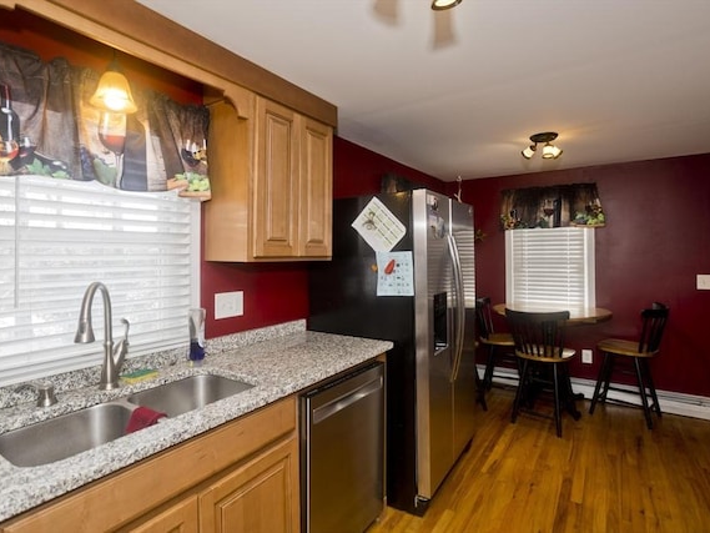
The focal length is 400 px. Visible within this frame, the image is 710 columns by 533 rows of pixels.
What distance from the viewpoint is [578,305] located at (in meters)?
3.93

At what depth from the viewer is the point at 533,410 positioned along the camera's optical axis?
3486mm

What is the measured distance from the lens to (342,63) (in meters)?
1.82

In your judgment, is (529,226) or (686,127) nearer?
(686,127)

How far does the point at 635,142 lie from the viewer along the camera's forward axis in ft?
10.1

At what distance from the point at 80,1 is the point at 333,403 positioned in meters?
1.70

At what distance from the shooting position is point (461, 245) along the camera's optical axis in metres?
2.54

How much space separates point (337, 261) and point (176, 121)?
1.13m

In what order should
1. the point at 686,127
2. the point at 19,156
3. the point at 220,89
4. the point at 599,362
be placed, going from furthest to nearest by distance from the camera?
the point at 599,362 → the point at 686,127 → the point at 220,89 → the point at 19,156

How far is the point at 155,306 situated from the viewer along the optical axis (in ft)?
5.94

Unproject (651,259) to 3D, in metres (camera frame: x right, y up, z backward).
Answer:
(2.73, 0.07, -3.65)

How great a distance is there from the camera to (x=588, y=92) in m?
2.14

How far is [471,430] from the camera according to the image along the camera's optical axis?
9.12 feet

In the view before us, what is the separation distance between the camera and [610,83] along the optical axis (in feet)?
6.63

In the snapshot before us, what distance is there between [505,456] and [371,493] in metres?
1.21

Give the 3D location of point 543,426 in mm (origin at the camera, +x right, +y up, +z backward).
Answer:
(1525, -1294, -3208)

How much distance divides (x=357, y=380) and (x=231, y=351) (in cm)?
69

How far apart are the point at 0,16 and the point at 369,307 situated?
74.8 inches

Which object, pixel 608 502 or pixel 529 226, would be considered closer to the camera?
pixel 608 502

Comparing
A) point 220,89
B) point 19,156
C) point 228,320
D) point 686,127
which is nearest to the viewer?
point 19,156

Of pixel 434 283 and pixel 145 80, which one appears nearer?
pixel 145 80

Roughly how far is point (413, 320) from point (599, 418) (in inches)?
94.2

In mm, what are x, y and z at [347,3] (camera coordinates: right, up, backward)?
(-26, 920, -1382)
